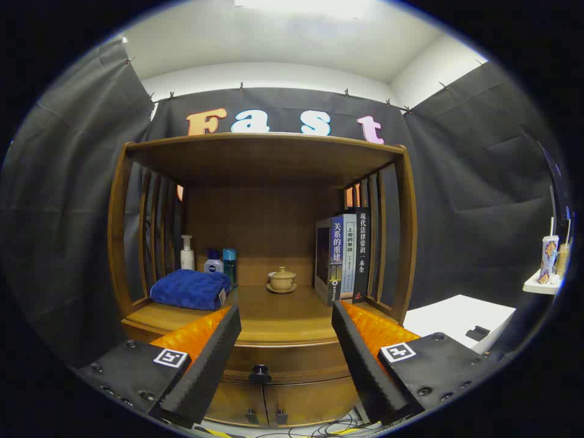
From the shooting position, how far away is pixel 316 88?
113.5 cm

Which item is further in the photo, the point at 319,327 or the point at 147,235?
the point at 147,235

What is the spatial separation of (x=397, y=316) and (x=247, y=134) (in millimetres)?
477

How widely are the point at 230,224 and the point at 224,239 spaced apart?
0.196 ft

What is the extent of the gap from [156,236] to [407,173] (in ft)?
1.919

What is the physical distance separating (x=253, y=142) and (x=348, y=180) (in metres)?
0.331

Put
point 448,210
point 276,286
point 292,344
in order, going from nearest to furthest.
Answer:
point 292,344 < point 276,286 < point 448,210

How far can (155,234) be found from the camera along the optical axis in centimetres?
40.4

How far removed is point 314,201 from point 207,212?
36.0cm

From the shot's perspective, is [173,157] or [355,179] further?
[355,179]

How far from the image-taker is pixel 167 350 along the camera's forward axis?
2.24 inches

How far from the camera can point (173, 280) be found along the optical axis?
40.5cm

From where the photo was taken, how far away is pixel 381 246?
41.0 cm

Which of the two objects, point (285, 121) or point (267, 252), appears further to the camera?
point (285, 121)

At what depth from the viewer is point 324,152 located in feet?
1.238

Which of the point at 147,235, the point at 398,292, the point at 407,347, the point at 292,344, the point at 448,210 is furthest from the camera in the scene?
the point at 448,210

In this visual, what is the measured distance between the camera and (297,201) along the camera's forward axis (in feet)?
2.174

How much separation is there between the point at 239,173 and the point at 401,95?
170.0cm

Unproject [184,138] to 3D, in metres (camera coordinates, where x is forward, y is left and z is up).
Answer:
(0.295, 0.192, 0.170)

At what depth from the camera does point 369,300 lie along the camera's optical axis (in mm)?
424

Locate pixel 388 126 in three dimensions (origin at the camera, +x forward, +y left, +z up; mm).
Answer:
(1113, -666, 737)

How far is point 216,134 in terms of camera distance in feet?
0.996

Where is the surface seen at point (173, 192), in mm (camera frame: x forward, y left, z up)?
(507, 345, 93)
